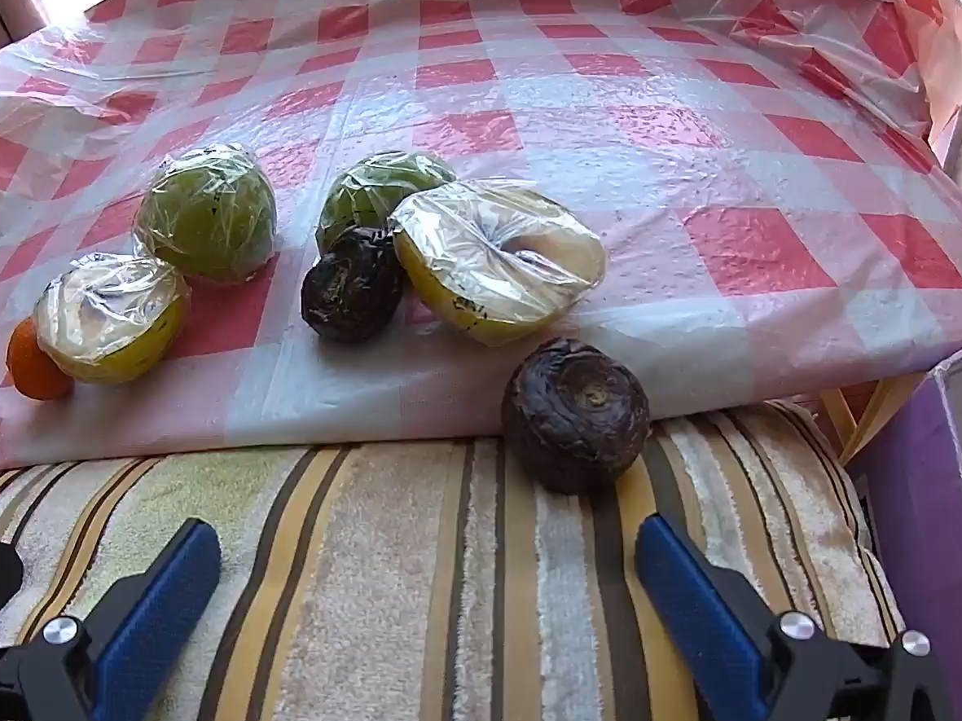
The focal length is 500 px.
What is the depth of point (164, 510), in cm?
12.1
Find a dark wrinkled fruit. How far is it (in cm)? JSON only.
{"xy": [573, 407], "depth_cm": 12.2}
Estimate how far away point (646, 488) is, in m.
0.118
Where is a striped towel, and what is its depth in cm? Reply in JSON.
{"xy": [428, 687], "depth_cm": 7.9}
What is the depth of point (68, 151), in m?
0.362
